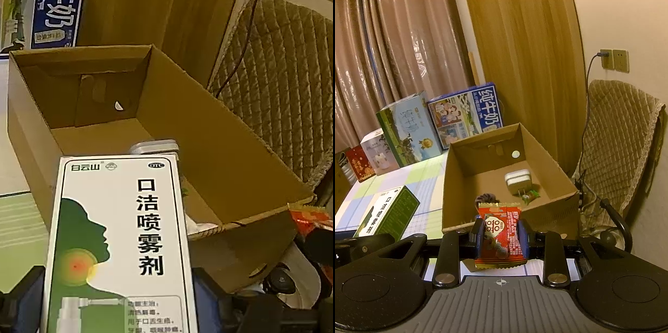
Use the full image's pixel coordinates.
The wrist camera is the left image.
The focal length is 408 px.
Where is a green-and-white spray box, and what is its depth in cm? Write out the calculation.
Location: (122, 267)
Opposite edges: (47, 259), (191, 268)
Apparent size = sqrt((191 - 47)^2 + (268 - 259)^2) = 144 px
Real size ≈ 5.3 cm
Distance from the camera = focal length * real size / apparent size = 408 * 5.3 / 144 = 15.0 cm
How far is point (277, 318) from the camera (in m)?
0.09
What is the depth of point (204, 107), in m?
0.49
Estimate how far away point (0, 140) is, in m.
0.55
